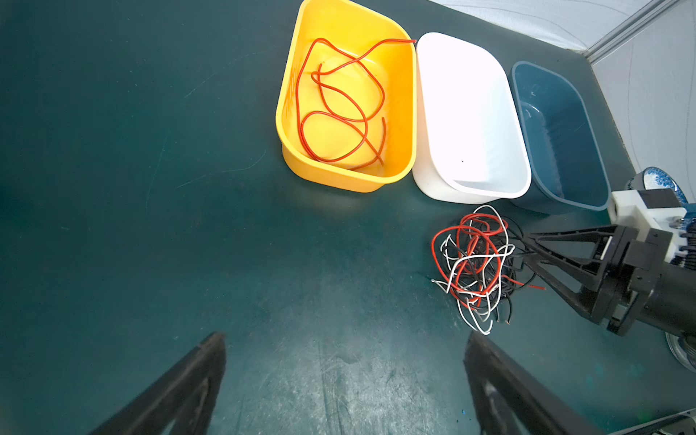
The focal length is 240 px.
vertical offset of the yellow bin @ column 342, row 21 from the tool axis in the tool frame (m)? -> It's 0.156 metres up in the gripper's frame.
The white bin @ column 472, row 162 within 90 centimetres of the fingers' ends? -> Yep
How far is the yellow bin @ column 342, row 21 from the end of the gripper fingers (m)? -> Looks like 0.395 metres.
